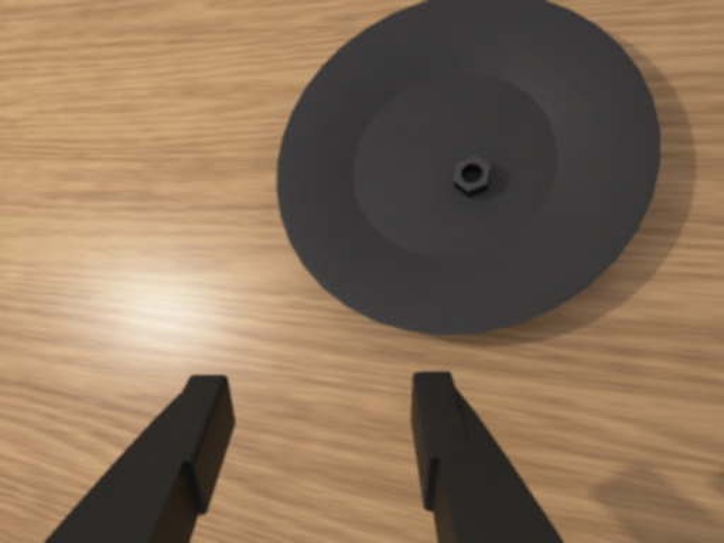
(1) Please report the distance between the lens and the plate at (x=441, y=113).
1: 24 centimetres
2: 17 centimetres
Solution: 1
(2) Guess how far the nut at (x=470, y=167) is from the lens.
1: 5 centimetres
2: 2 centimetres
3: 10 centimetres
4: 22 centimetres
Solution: 4
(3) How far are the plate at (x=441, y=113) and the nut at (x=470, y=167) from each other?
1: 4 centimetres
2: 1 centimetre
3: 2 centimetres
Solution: 1
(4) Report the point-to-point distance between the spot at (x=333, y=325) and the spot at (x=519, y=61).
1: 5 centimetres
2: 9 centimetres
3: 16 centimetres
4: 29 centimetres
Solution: 3
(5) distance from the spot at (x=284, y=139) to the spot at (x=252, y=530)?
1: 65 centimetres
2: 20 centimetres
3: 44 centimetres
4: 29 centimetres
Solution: 2
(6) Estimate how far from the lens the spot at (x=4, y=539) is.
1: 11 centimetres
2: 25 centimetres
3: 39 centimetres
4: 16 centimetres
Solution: 2
